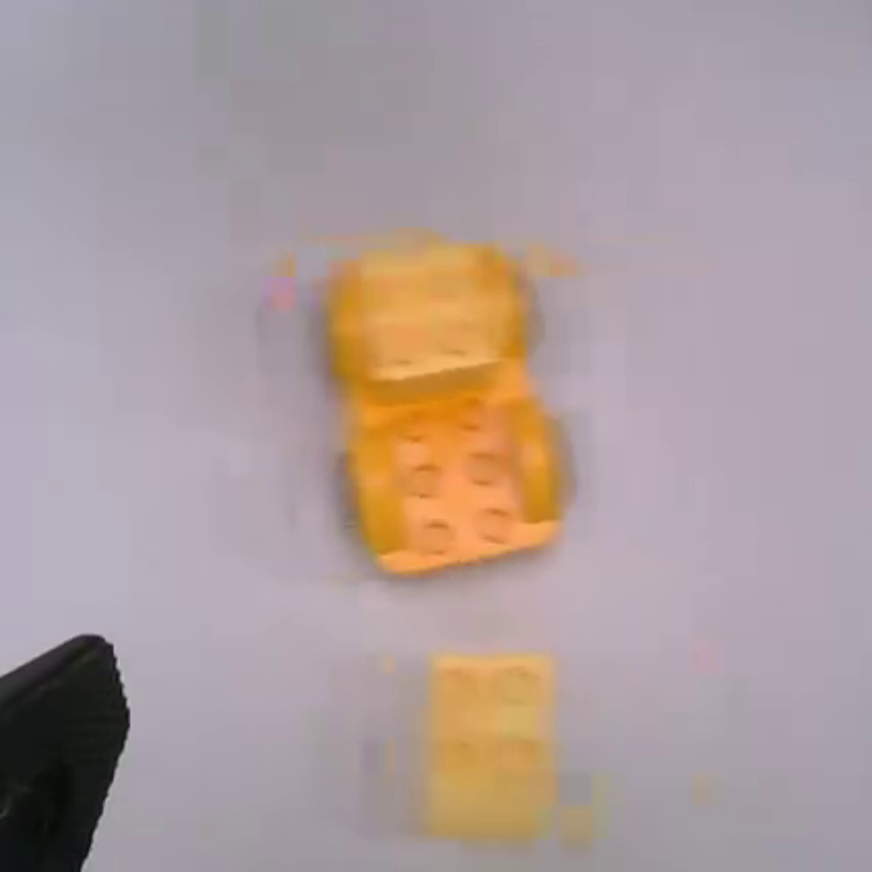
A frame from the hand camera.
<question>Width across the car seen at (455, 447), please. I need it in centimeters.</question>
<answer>About 5 cm.</answer>
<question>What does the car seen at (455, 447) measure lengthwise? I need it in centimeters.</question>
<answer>I'd say 9 cm.</answer>
